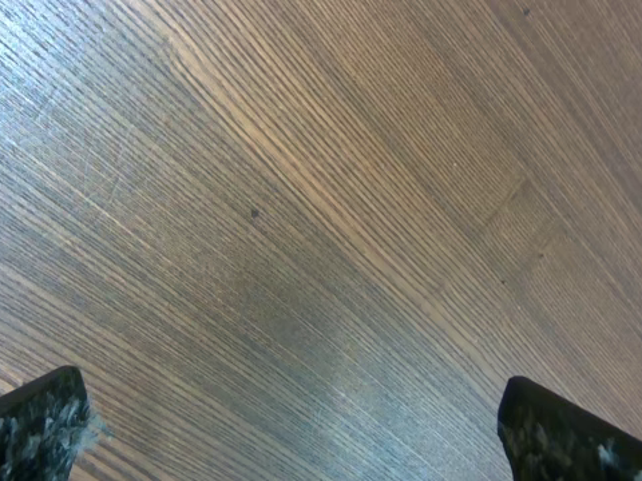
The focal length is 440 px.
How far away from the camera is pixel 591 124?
255mm

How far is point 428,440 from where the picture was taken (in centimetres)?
22.4

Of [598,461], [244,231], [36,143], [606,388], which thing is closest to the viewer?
[598,461]

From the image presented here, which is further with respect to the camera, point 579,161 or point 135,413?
point 579,161

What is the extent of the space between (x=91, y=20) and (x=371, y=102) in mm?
116

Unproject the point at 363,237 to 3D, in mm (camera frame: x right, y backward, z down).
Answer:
(19, -201, -2)

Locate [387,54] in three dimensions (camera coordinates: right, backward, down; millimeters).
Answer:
(30, -200, -85)

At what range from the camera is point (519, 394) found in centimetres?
9.1

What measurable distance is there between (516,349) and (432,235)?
8.6 cm

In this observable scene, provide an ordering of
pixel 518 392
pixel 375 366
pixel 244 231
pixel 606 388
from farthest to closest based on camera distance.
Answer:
pixel 606 388 > pixel 375 366 > pixel 244 231 > pixel 518 392

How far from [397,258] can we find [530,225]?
86 millimetres

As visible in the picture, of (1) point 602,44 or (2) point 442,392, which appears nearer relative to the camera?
(2) point 442,392

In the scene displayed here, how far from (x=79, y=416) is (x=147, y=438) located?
9.0 centimetres

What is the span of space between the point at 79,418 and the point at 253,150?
11.8 centimetres

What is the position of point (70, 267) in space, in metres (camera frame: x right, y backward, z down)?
(-0.092, -0.154, 0.010)

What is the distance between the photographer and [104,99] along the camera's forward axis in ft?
0.510

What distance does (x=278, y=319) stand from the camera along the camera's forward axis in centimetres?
18.8

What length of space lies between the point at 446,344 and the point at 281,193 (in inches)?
4.56

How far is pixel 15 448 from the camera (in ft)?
0.227

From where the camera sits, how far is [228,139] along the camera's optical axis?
17.4 cm

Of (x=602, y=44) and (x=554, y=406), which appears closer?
(x=554, y=406)

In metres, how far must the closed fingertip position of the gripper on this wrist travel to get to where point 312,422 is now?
0.114

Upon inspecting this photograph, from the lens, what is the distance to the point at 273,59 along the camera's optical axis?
0.179 meters

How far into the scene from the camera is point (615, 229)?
0.269 meters

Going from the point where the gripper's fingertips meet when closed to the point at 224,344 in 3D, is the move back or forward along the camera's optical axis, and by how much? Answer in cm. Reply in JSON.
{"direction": "forward", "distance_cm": 8.4}

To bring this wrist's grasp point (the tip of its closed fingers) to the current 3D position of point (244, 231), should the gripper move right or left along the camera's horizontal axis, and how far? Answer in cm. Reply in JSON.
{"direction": "left", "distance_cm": 2.6}

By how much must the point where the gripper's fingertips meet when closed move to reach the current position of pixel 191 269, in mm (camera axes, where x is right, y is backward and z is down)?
(-46, -77, -22)
